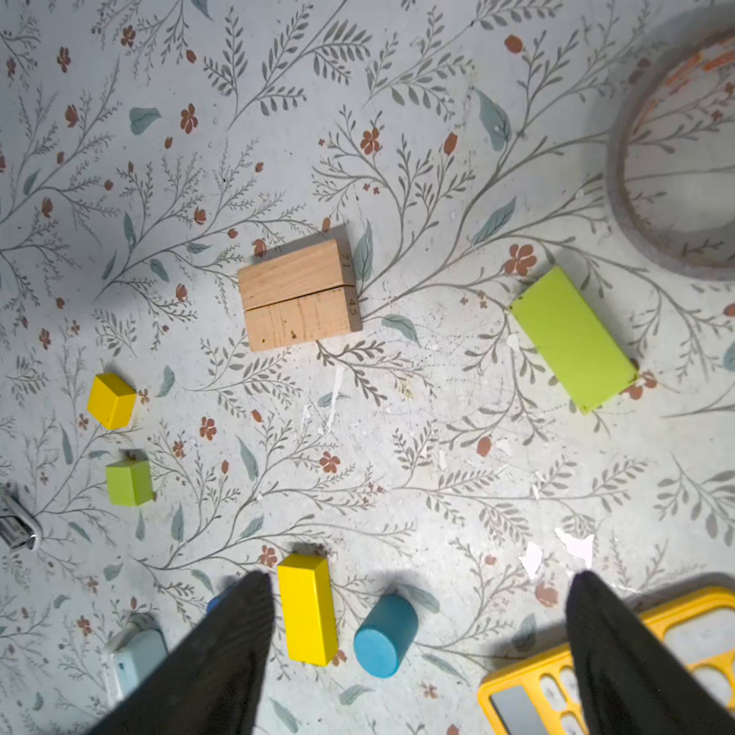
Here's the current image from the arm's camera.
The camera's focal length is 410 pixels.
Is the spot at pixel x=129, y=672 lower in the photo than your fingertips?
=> Yes.
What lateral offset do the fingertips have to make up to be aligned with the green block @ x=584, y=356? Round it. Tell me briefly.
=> Measured sideways from the fingers, the position of the green block @ x=584, y=356 is 3 inches right.
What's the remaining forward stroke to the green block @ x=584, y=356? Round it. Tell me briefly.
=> The along-axis distance from the fingertips to the green block @ x=584, y=356 works out to 4 inches.
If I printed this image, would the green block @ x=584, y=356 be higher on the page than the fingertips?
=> Yes.
